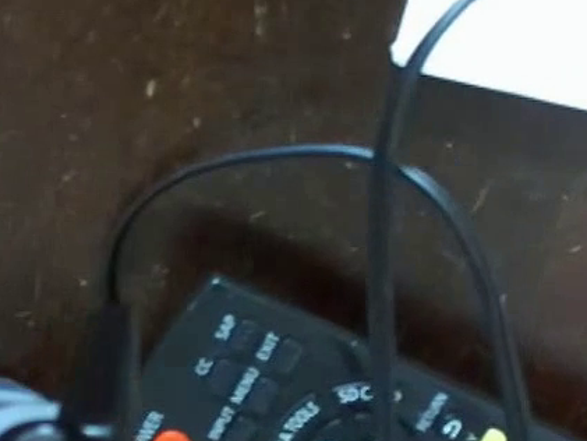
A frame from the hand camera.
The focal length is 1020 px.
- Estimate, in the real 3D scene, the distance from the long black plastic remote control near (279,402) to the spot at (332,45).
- 3.1 in
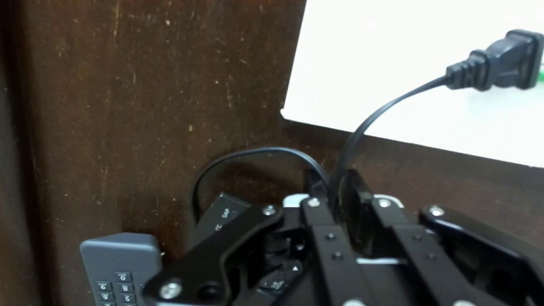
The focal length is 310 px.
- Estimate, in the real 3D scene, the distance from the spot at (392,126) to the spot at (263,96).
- 2.9 in
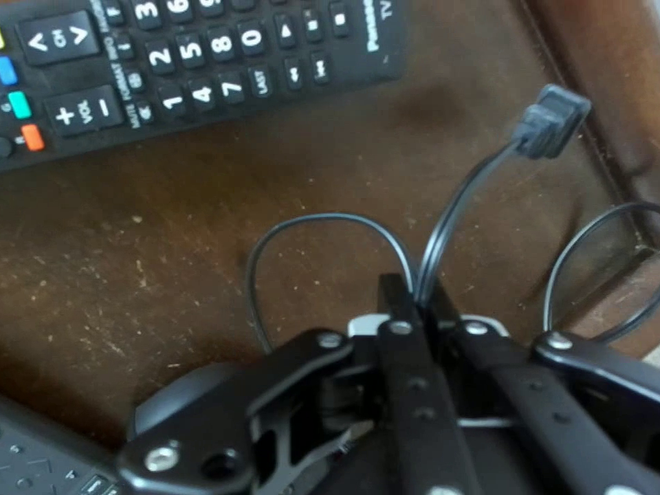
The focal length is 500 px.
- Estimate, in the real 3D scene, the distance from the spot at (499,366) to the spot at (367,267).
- 5.5 in
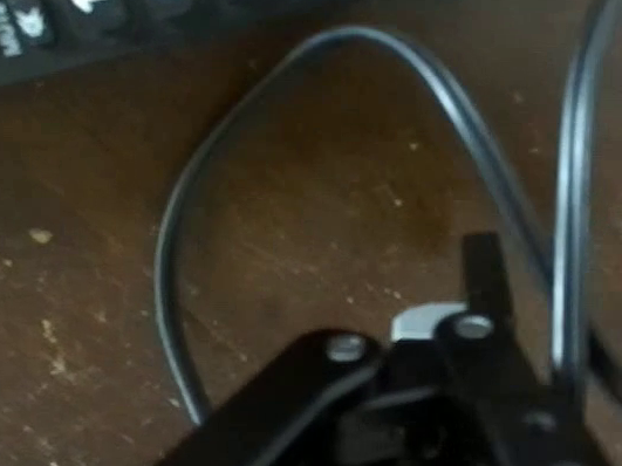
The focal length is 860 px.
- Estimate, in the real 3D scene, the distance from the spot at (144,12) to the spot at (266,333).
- 3.1 in
